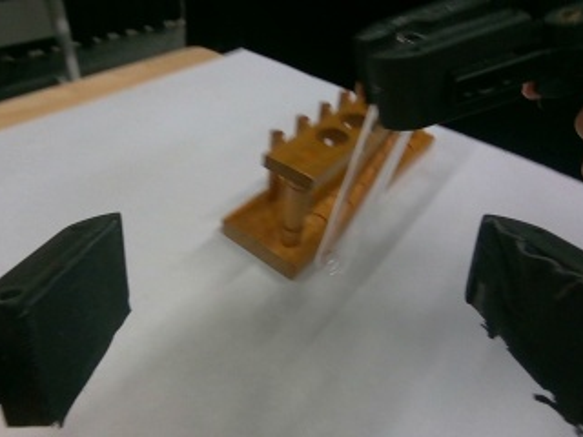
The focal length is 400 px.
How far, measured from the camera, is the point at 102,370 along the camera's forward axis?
0.207 meters

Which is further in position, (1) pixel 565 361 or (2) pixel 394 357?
(2) pixel 394 357

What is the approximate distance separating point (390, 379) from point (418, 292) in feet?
0.236

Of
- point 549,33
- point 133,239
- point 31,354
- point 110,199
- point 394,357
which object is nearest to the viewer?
point 31,354

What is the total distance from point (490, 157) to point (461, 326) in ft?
0.761

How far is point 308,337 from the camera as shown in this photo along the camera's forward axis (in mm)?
240

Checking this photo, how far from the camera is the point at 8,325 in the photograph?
5.8 cm

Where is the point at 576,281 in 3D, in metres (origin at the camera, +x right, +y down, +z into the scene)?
(0.046, 0.010, 0.068)

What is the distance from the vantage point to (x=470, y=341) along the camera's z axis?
0.254 m

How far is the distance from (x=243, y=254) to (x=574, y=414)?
0.754 feet

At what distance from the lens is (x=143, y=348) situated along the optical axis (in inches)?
8.63

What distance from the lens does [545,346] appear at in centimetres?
7.4

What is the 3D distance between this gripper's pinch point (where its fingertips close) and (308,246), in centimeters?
16.2

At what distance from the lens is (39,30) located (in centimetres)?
149.8

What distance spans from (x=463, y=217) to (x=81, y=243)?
32.8 cm

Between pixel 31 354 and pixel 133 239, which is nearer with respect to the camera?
pixel 31 354

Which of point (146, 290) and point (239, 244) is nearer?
point (146, 290)

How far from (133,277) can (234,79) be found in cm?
33.0

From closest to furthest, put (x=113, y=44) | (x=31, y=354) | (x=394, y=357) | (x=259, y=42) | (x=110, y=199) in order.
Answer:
(x=31, y=354) < (x=394, y=357) < (x=110, y=199) < (x=259, y=42) < (x=113, y=44)

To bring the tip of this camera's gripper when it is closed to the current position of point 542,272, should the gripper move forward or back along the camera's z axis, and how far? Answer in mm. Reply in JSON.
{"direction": "back", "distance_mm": 40}

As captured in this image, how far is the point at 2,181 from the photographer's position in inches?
12.06

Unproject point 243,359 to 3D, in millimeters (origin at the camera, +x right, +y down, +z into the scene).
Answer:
(-28, 80, 223)

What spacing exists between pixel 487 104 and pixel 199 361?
186 millimetres

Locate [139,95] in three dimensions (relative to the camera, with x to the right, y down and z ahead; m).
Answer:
(-0.175, -0.141, 0.441)

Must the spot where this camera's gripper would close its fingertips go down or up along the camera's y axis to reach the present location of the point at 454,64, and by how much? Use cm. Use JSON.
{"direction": "up", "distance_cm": 4.9}

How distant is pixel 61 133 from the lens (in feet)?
1.205

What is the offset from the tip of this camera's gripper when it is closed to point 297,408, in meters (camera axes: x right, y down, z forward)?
(0.002, 0.092, 0.093)
